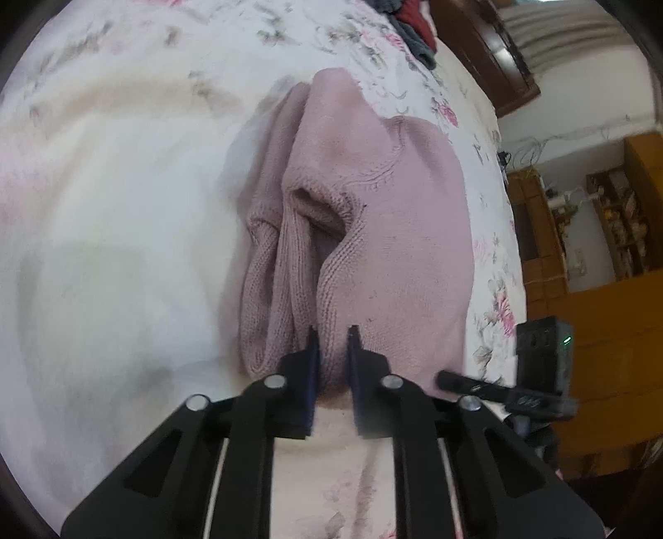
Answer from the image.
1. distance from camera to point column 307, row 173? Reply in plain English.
5.1 inches or so.
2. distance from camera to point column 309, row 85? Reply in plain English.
7.5 inches or so.
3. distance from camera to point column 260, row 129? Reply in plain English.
6.4 inches or so.
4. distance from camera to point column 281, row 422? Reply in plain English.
2.6 inches or so.
